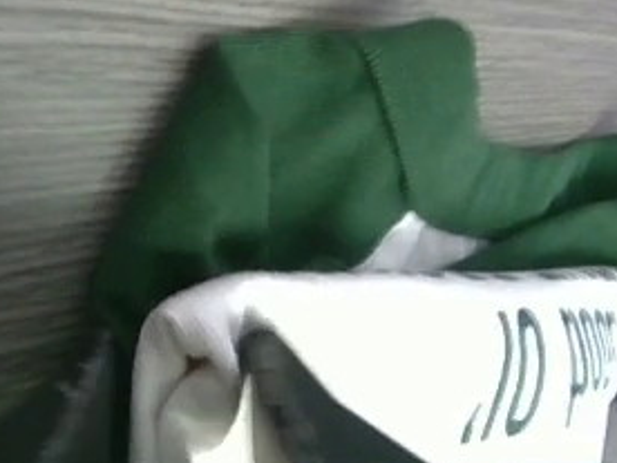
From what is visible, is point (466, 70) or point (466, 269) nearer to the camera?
point (466, 70)

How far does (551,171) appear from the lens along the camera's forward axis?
0.26m

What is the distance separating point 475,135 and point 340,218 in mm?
45

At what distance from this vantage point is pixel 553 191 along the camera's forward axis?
0.876 feet

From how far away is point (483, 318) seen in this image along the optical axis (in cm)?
19.9

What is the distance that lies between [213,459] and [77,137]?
5.5 cm

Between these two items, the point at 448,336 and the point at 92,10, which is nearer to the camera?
the point at 92,10

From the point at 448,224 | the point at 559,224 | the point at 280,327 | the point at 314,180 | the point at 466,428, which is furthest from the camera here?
the point at 559,224

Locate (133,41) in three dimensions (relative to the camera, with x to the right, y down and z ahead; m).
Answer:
(-0.027, -0.029, 0.134)

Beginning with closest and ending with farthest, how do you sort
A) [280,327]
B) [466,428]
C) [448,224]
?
[280,327], [466,428], [448,224]

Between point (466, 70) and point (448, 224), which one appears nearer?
point (466, 70)

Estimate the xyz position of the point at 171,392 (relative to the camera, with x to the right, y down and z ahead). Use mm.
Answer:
(-22, 26, 141)

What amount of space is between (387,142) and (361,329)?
1.58 inches

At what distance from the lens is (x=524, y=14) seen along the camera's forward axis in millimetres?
234

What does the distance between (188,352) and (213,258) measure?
0.02 meters

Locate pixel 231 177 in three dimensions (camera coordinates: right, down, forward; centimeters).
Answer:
(-1.3, -0.9, 15.0)

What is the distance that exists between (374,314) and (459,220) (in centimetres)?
6.4

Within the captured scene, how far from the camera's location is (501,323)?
0.20m

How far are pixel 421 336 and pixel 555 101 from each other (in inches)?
4.54

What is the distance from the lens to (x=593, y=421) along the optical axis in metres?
0.25

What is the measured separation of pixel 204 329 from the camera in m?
0.14

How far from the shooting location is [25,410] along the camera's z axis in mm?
97

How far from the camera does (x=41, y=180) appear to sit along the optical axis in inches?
5.06
